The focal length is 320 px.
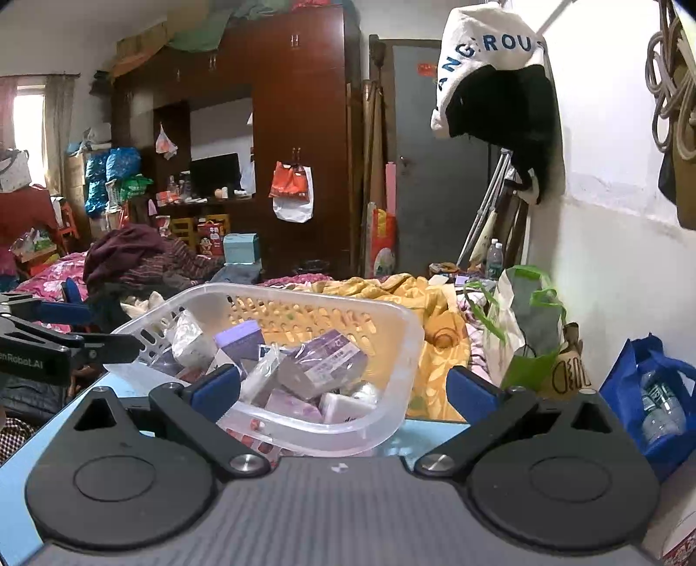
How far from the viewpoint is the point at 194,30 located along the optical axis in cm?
200.8

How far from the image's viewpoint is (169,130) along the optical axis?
267.5 cm

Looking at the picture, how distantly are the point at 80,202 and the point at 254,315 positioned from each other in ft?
11.846

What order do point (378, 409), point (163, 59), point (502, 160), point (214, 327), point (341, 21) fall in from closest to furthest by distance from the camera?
point (378, 409), point (214, 327), point (502, 160), point (341, 21), point (163, 59)

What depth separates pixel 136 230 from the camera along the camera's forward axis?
1295mm

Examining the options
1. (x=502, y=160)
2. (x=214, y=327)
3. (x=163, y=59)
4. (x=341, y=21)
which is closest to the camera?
(x=214, y=327)

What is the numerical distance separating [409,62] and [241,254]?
82.97 inches

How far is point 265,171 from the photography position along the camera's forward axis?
95.75 inches

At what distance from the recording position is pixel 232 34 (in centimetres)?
199.9

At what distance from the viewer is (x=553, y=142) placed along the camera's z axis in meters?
0.933

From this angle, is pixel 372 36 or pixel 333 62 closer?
pixel 333 62

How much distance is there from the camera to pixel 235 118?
272.9cm

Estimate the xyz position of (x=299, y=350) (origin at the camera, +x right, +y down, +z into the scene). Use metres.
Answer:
(-0.038, 0.052, 0.272)

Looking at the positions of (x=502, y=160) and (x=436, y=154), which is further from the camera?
(x=436, y=154)

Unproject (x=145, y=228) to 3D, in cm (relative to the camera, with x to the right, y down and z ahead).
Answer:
(-96.3, -29.8, 134.8)

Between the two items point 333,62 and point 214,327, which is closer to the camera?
point 214,327

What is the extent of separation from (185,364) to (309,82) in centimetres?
242.8

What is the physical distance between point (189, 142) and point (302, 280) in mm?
2628

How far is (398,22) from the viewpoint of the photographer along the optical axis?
2136 mm

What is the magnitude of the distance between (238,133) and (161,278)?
2139mm

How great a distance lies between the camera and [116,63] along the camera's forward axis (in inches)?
90.18

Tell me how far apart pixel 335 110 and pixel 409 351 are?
2317 millimetres

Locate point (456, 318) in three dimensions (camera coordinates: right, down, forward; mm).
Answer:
(357, 93, 992)
